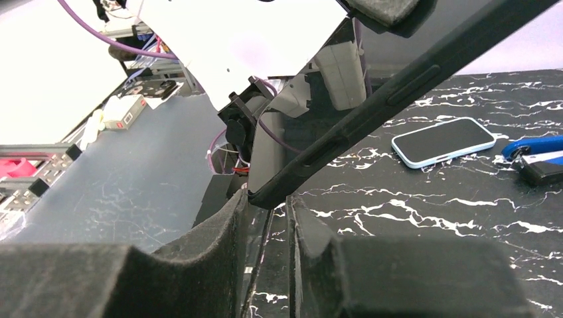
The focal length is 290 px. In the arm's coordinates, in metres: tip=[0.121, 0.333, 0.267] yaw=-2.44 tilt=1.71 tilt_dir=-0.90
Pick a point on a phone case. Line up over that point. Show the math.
Phone case: at (475, 148)
Going straight down, the gripper lands at: (266, 195)
Error right in the image ≈ 0.288 m
Error up in the image ≈ 0.246 m
Image right, in the arm's axes = (cos(yaw), sin(yaw)) = (cos(-2.44), sin(-2.44)) = (-0.764, -0.645)
Image up, in the arm's axes = (-sin(yaw), cos(yaw)) = (0.645, -0.764)
Move = error right · image right + error up · image up = 0.288 · (-0.764, -0.645) + 0.246 · (0.645, -0.764) = (-0.061, -0.374) m
New position = tip + move = (0.121, 0.333) + (-0.061, -0.374) = (0.060, -0.041) m
Distance to move = √((-0.061)² + (-0.374)²) = 0.379 m
Lined up already (within 0.02 m)? 0.379 ≥ 0.02, so no
